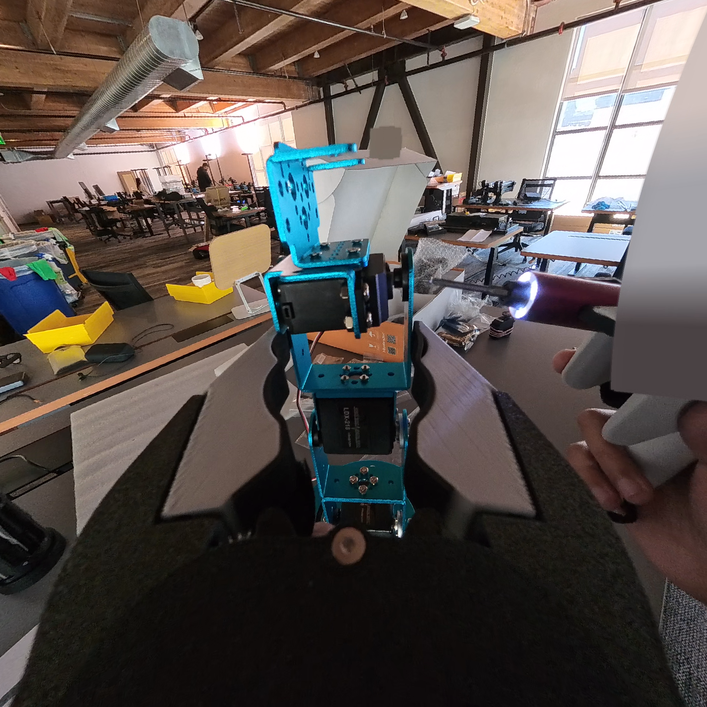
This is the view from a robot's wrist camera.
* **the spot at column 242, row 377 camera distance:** 0.097 meters.
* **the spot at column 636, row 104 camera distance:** 4.199 meters.
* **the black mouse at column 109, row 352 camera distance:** 1.140 meters.
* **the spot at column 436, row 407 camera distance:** 0.086 meters.
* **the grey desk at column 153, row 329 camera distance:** 1.398 meters.
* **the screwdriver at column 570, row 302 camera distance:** 0.116 meters.
